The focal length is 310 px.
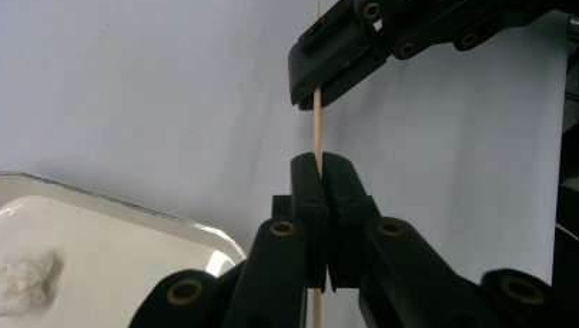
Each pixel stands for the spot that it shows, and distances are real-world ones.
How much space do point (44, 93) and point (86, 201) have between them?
0.252 ft

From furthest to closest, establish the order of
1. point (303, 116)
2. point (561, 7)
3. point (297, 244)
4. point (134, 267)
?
point (303, 116) > point (134, 267) > point (561, 7) > point (297, 244)

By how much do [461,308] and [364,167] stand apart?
0.376 ft

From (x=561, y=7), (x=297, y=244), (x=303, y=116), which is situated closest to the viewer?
(x=297, y=244)

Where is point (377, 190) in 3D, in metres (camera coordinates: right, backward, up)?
(0.044, -0.156, -0.013)

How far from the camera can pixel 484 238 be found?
0.490 feet

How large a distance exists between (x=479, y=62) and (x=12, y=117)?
0.26m

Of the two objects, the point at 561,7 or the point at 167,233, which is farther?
the point at 167,233

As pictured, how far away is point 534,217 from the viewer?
0.497 ft

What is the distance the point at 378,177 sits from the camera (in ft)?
0.52

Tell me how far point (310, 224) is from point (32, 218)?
0.15m

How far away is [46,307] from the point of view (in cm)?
14.1

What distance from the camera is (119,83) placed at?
175 millimetres

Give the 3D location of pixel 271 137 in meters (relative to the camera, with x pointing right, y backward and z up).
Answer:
(-0.009, -0.164, 0.014)

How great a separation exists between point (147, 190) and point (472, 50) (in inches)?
7.69

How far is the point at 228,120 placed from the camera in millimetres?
167

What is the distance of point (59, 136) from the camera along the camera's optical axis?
16.6 cm

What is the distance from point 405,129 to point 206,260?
0.397 ft

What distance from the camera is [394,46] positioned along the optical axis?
117 millimetres

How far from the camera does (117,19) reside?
18.7 centimetres

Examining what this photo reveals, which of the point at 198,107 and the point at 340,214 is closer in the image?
the point at 340,214

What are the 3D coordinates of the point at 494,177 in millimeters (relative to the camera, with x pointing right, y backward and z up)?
(104, -157, -7)

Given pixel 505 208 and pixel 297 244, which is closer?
pixel 297 244
